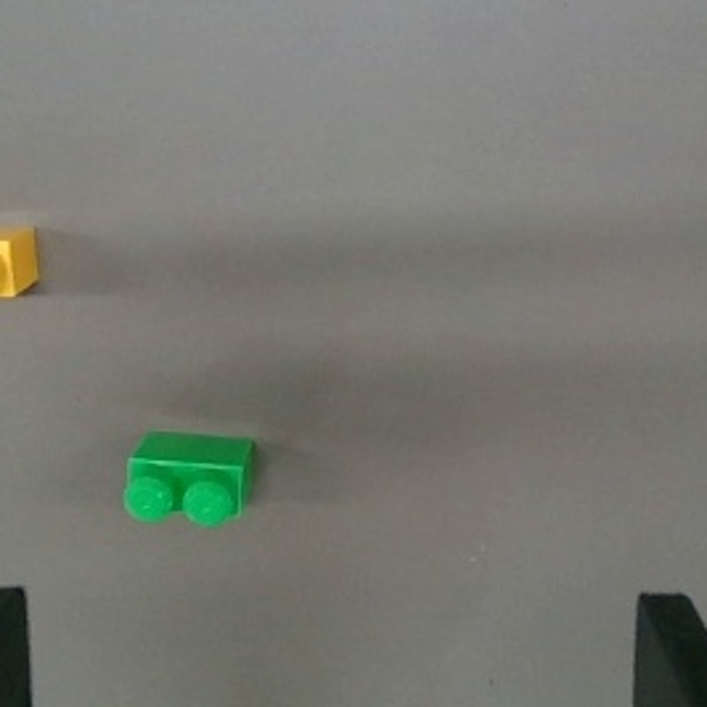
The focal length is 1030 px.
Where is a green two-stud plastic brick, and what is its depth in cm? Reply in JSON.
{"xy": [197, 477], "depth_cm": 55.6}
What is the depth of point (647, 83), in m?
0.551
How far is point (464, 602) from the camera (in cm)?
61.6
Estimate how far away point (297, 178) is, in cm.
56.1
